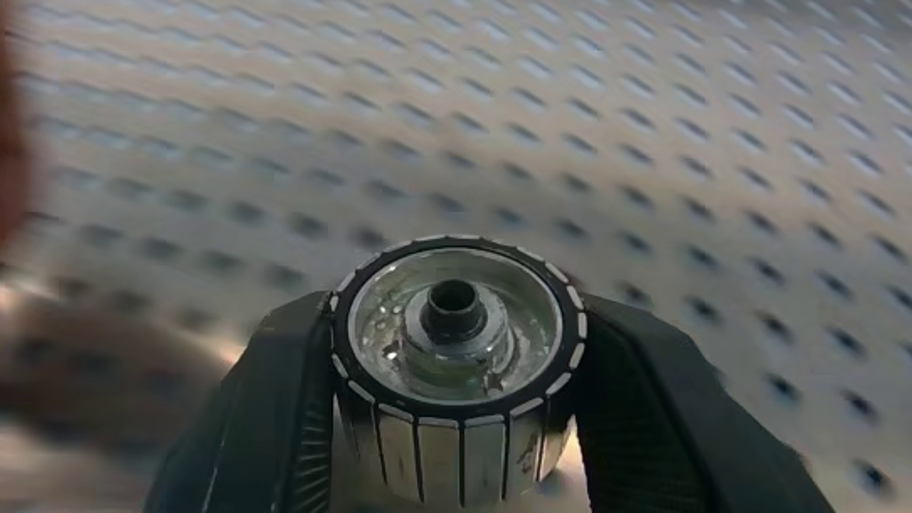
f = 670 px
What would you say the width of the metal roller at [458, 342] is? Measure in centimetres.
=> Roughly 3.0 cm.
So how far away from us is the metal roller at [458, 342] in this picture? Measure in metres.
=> Roughly 0.086 m.
